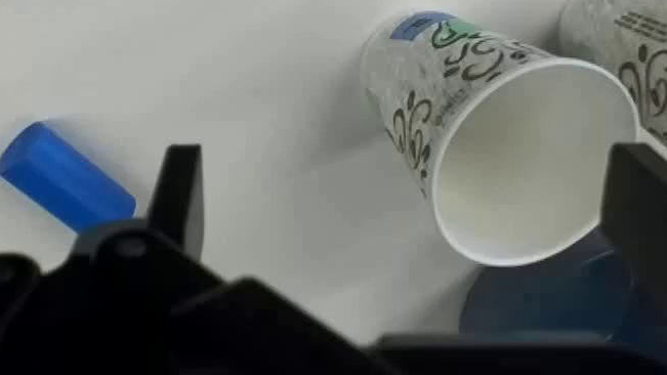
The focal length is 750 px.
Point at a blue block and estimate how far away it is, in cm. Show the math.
Pixel: (44, 167)
Opposite edges: (47, 209), (87, 159)
Size in pixels = √((87 − 47)² + (209 − 159)²) = 64 px
Actual size ≈ 2.8 cm
Distance from the camera = focal length × actual size ÷ size in pixels = 750 × 2.8 ÷ 64 = 32.8 cm
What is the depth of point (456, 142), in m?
0.351
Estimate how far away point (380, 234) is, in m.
0.430
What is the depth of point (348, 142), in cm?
39.9
